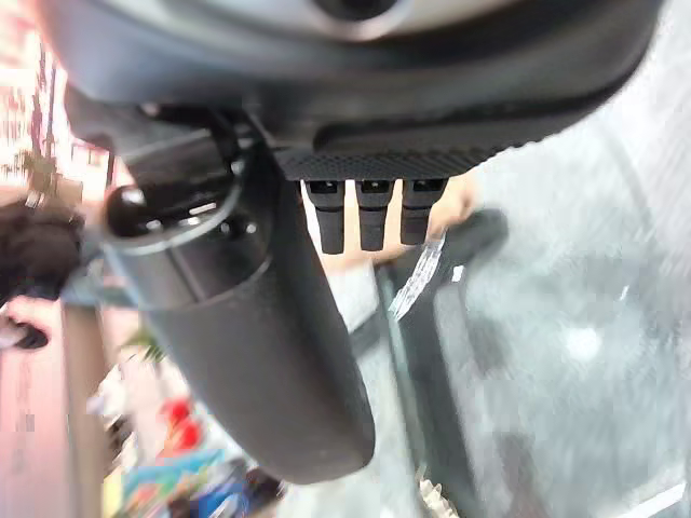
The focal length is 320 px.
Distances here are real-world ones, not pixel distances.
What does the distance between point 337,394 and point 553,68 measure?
92mm

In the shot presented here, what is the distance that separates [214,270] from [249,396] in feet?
0.135

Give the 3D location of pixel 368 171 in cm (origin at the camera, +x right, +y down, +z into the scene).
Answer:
(0.5, -2.2, 7.4)

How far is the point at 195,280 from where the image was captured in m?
0.063

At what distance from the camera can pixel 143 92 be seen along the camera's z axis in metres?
0.051

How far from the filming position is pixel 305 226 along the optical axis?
8.1 cm

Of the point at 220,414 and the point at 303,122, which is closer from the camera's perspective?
the point at 303,122

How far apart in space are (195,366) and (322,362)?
0.032 meters

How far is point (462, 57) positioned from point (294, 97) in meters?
0.025

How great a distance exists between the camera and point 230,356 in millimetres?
77

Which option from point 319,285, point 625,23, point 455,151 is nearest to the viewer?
point 625,23

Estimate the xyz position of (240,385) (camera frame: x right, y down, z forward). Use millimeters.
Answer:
(-27, 30, 83)

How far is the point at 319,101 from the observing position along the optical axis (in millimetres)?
52

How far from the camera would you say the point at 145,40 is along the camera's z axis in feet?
0.145

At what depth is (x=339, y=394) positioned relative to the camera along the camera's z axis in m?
0.101

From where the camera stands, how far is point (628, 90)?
29.6 cm

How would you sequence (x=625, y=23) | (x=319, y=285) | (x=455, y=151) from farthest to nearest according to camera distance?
(x=319, y=285) > (x=455, y=151) > (x=625, y=23)

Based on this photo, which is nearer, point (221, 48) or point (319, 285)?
point (221, 48)

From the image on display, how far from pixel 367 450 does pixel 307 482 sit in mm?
25

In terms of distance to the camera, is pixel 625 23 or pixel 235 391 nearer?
pixel 625 23

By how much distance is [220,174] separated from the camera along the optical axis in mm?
61

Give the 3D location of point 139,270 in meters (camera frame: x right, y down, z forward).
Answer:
(-0.039, 0.000, 0.062)
